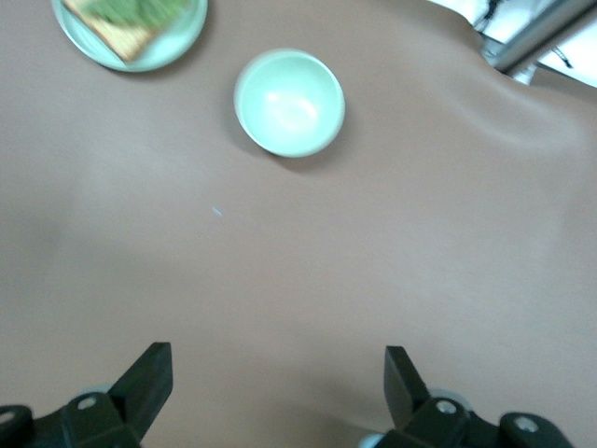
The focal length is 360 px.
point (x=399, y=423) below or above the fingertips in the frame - Below.
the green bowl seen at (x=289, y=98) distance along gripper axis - 0.355 m.
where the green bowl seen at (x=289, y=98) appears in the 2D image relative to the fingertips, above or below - Above.
